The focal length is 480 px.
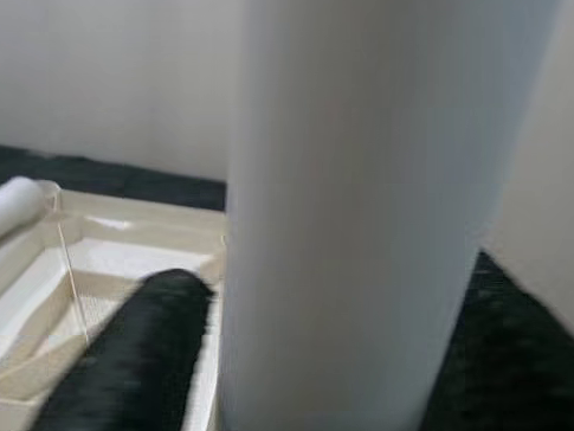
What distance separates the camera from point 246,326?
65 mm

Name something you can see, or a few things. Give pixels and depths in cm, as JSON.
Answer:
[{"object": "leg", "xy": [371, 217], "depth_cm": 6.0}]

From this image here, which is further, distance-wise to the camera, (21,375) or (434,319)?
(21,375)

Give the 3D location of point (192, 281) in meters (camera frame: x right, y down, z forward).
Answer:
(-0.018, 0.013, 0.090)

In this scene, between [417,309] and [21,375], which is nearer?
[417,309]

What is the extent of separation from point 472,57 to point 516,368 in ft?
0.135

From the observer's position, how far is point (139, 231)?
0.579 m

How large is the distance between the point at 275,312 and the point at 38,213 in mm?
536

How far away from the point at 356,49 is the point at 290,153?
0.015m

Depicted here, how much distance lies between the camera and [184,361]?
7.4 centimetres

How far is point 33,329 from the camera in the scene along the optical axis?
1.284 feet

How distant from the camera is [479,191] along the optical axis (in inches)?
2.47

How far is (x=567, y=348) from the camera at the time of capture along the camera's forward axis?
0.064 m

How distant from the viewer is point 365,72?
0.056 meters

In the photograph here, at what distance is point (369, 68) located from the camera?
5.5 centimetres

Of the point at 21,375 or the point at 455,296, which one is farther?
the point at 21,375

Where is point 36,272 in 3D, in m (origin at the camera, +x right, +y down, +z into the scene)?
(-0.238, 0.055, 0.447)

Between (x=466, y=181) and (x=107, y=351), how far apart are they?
53 mm
